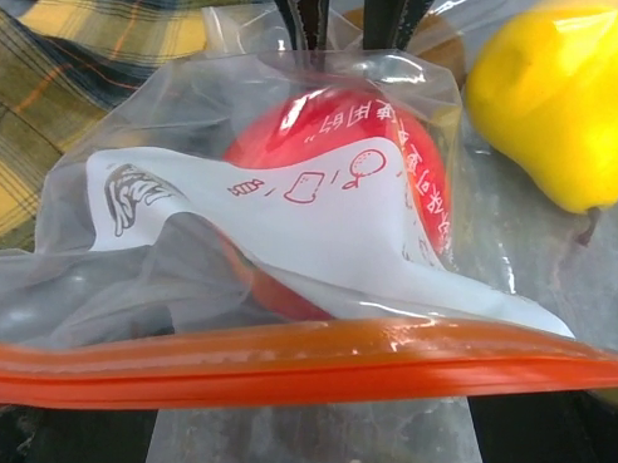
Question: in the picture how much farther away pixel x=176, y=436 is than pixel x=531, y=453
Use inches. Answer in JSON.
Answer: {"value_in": 2.9}

